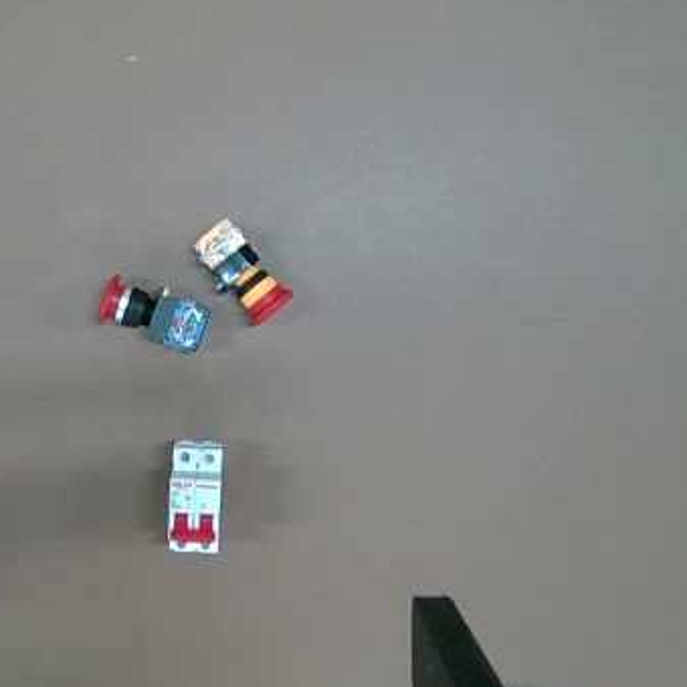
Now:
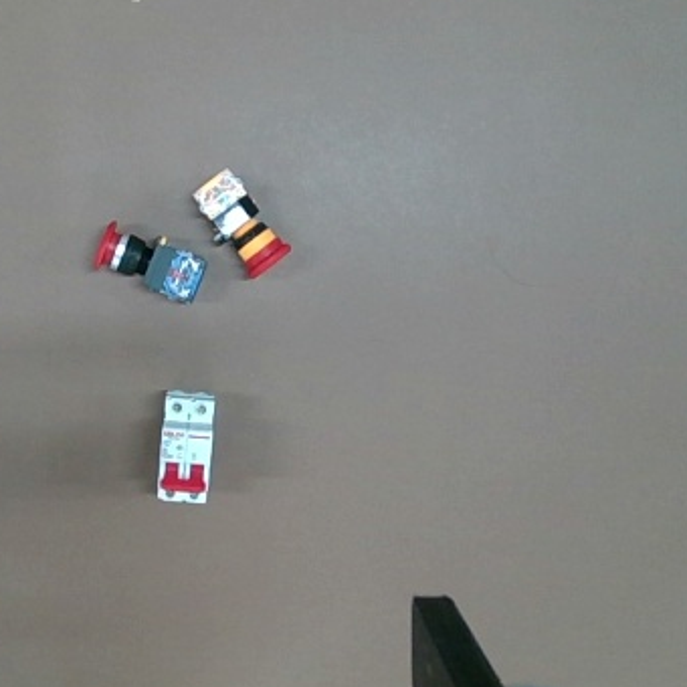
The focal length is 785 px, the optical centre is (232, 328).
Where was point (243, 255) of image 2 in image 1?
[245, 303]
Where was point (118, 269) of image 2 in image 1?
[122, 322]
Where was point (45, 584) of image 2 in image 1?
[61, 639]
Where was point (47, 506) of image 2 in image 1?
[60, 559]
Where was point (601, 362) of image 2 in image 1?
[613, 395]
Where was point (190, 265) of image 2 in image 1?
[194, 315]
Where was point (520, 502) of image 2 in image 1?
[538, 541]
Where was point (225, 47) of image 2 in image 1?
[219, 100]
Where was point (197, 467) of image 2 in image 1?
[206, 517]
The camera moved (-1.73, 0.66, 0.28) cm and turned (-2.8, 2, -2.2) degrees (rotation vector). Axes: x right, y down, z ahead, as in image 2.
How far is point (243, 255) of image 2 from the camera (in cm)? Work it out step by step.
Same point in image 1: (245, 303)
Lens distortion: small
Without the rotation = (245, 303) rotated by (2.8, -2, 2.2) degrees = (219, 265)
Disparity in x = 219 − 243 = -24 px
Pixels from centre = 219 − 232 = -13 px
Depth = (focal length × move right − pixels from centre × move ahead) / disparity = (785 × (-1.73) − (-13) × 0.28) / (-24) = (-1358.05 − (-3.64)) / (-24) = -1354.41 / (-24) = 56.4 cm
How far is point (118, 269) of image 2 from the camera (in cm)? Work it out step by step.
Same point in image 1: (122, 322)
Lens distortion: small
Without the rotation = (122, 322) rotated by (2.8, -2, 2.2) degrees = (95, 279)
Disparity in x = 95 − 118 = -23 px
Pixels from centre = 95 − 232 = -137 px
Depth = (focal length × move right − pixels from centre × move ahead) / disparity = (785 × (-1.73) − (-137) × 0.28) / (-23) = (-1358.05 − (-38.36)) / (-23) = -1319.69 / (-23) = 57.4 cm
